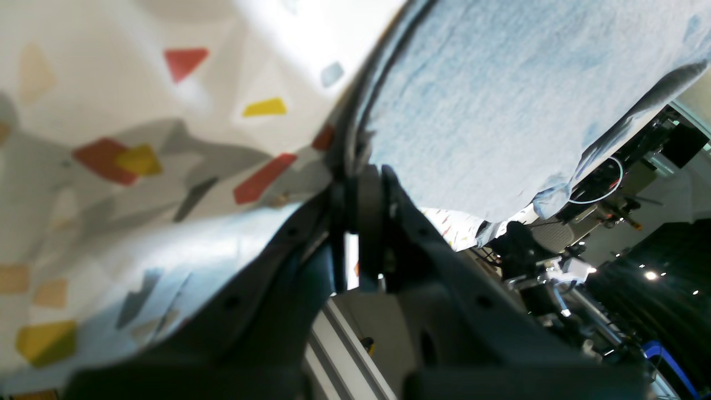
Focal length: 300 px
### If I'm looking through this camera, how far away is point <316, 370>?
A) 35.1 centimeters B) 56.1 centimeters C) 13.8 centimeters D) 22.0 centimeters
D

### If I'm looking through this camera, how far away is the table at pixel <139, 111>?
A) 12.7 centimeters B) 5.9 centimeters
B

### If I'm looking through this camera, how far away is point <458, 270>?
A) 7.1 centimeters B) 3.7 centimeters
A

### If I'm looking through this camera, how far away is point <469, 276>?
A) 71.8 centimeters B) 33.0 centimeters C) 7.0 centimeters D) 15.2 centimeters
C

